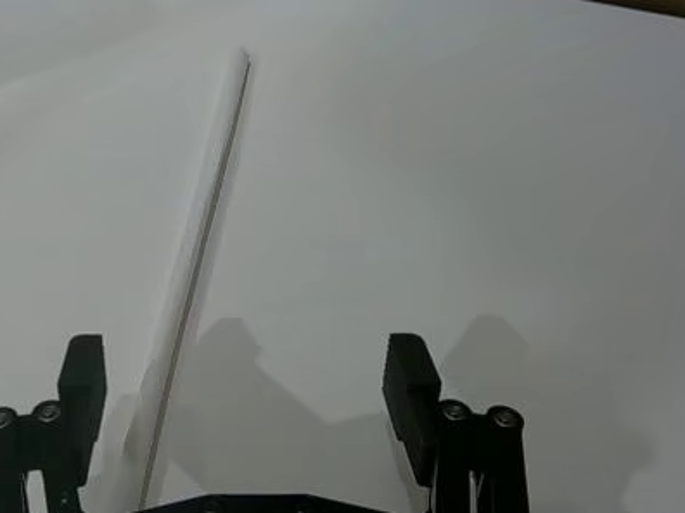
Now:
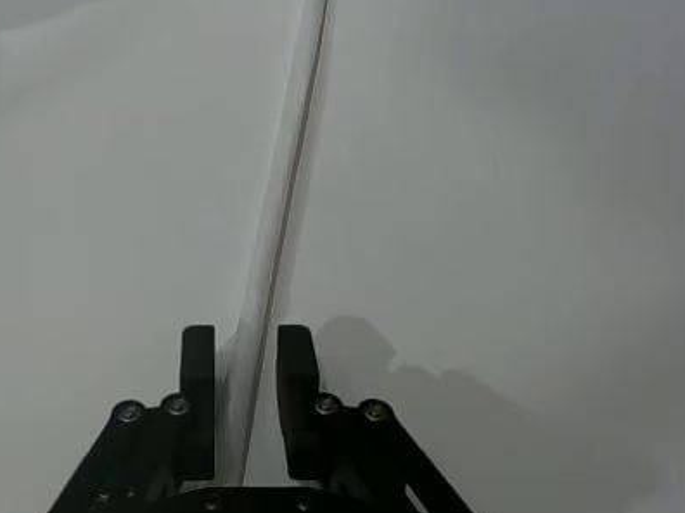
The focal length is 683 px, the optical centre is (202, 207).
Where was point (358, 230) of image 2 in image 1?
[269, 290]
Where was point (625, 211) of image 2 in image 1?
[505, 266]
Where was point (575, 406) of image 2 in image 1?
hidden
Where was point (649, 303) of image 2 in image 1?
[525, 349]
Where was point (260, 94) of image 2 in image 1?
[180, 164]
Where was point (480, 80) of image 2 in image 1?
[379, 148]
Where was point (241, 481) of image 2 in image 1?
out of view
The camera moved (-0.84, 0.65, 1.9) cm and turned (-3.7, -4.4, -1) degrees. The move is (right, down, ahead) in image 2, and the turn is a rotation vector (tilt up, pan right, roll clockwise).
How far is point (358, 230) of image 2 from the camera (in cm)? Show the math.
Same point in image 1: (269, 290)
Lens distortion: small
With the camera's turn undone = (269, 290) rotated by (3.7, 4.4, 1) degrees = (321, 248)
Shift in x = 321 − 358 = -37 px
Pixels from centre = 321 − 202 = 119 px
Depth = (focal length × move right − pixels from centre × move ahead) / shift = (683 × (-0.84) − 119 × 1.9) / (-37) = (-573.72 − 226.1) / (-37) = -799.82 / (-37) = 21.6 cm
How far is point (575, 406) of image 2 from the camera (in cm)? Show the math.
Same point in image 1: hidden, so can't triangulate
Depth by eye ≈ 17.5 cm
